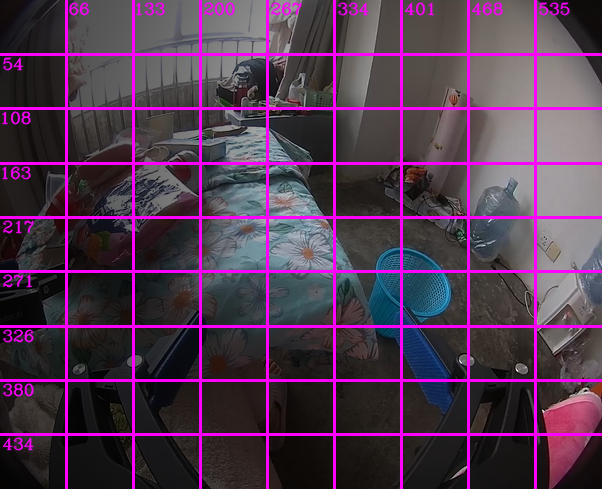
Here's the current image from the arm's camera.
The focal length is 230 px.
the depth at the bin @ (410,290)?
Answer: Roughly 75.4 cm.
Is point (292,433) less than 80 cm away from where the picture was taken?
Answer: Yes.
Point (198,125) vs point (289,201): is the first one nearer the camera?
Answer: No.
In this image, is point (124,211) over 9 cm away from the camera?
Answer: Yes.
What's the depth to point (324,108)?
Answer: 119.2 cm or so.
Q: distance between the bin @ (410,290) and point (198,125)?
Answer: It's about 239.8 cm.
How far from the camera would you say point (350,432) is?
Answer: Roughly 47.4 cm.
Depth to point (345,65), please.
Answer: 109.6 cm.
